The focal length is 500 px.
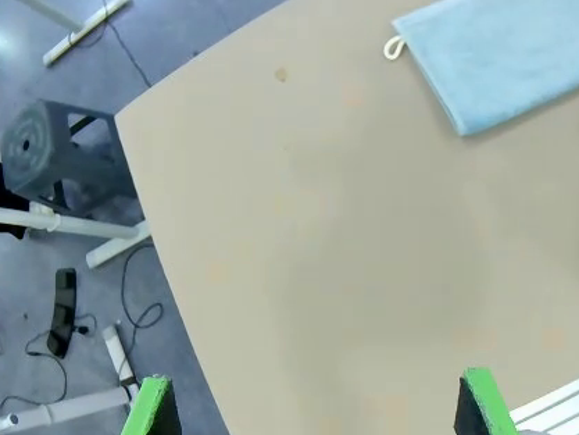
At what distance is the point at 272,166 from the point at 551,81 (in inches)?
14.21

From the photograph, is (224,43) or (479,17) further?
(224,43)

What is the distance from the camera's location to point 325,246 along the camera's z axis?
0.599m

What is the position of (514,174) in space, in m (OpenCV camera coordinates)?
(0.254, -0.051, 0.532)

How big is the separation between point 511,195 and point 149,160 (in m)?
0.488

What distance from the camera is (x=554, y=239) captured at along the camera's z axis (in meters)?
0.506

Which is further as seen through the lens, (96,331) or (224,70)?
(96,331)

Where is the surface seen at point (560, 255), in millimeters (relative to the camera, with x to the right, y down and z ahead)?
(299, 39, 502)

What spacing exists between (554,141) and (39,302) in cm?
200.8

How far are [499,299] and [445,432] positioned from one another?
16.4cm

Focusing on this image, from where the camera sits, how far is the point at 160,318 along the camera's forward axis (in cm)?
170.5

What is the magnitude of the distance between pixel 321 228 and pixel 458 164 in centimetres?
17.9

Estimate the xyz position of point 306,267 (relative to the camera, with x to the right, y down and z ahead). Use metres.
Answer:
(0.020, 0.060, 0.604)

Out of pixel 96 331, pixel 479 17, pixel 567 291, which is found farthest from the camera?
pixel 96 331

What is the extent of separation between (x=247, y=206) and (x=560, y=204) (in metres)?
0.379

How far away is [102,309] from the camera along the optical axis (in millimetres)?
1800

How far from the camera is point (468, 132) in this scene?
1.819ft

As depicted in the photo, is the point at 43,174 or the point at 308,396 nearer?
the point at 308,396

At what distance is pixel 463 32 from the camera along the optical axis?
0.572m

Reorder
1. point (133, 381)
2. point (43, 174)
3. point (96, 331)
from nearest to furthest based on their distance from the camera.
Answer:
point (43, 174), point (133, 381), point (96, 331)

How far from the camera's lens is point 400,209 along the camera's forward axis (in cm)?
57.3

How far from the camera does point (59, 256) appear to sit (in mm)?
1915

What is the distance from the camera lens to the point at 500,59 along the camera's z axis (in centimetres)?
55.2
